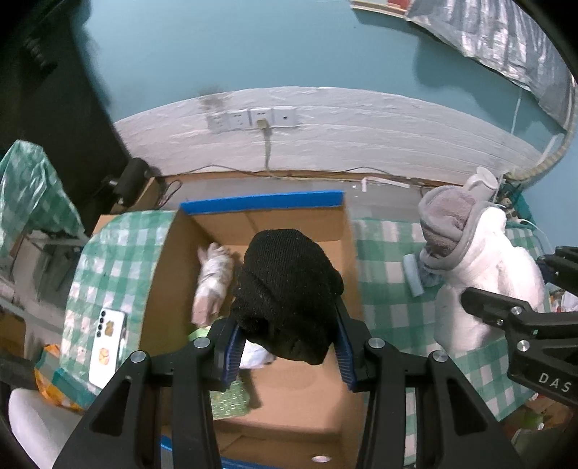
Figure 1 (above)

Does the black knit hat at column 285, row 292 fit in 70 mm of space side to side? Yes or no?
yes

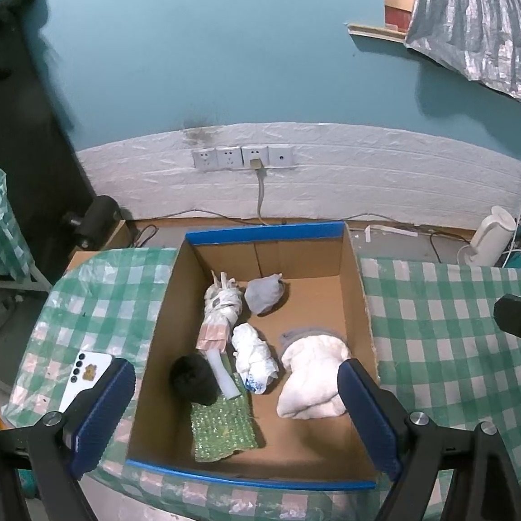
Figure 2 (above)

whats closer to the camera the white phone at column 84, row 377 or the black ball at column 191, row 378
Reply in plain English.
That would be the black ball.

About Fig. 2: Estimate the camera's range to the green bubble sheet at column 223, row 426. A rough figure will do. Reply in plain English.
Close to 291 mm.

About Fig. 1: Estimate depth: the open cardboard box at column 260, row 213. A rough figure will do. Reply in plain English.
The depth is 285 mm.

